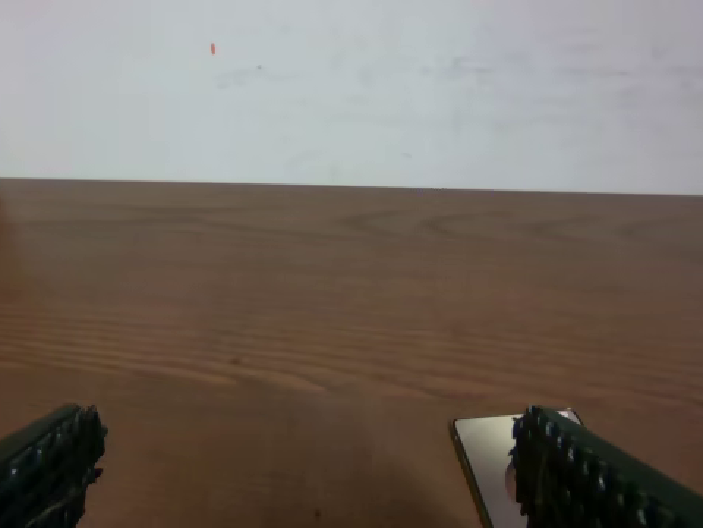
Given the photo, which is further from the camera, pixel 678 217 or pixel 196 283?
pixel 678 217

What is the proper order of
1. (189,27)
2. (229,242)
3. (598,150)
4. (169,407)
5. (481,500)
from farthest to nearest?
(598,150), (189,27), (229,242), (169,407), (481,500)

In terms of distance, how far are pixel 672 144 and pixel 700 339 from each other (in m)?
0.30

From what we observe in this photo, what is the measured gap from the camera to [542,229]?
20.61 inches

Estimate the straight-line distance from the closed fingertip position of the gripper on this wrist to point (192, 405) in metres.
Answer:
0.24

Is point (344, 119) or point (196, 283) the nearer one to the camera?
point (196, 283)

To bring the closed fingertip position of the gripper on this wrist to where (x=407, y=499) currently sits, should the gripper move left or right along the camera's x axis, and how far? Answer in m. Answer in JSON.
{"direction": "right", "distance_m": 0.039}

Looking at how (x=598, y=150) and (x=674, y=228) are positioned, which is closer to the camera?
(x=674, y=228)

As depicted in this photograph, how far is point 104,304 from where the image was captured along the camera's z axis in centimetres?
39.2

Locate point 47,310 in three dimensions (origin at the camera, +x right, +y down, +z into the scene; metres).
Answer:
(-0.260, 0.039, 0.383)

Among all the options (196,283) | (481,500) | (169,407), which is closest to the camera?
(481,500)

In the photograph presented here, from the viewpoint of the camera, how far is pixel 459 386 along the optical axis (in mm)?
328

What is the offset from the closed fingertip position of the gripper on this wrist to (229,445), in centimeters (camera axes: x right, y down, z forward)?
(-6.4, 7.5, 18.4)

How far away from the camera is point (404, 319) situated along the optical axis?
1.274 feet

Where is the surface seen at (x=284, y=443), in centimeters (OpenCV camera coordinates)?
(-4.1, 10.7, 28.2)

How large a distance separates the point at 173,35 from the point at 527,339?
492 mm

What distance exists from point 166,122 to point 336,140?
8.52 inches

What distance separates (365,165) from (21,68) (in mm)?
446

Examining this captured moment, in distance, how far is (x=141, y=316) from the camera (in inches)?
14.94

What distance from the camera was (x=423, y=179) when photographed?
24.05 inches

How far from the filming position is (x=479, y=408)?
31.2 centimetres

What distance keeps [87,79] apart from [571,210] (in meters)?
0.60

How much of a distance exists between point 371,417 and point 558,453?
227 millimetres

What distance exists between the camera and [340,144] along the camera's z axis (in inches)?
23.27

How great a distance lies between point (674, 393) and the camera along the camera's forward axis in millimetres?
329

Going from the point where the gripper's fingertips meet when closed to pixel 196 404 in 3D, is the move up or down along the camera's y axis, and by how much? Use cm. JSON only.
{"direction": "down", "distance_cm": 5.8}

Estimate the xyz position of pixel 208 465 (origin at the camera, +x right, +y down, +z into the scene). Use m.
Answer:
(-0.083, 0.116, 0.267)
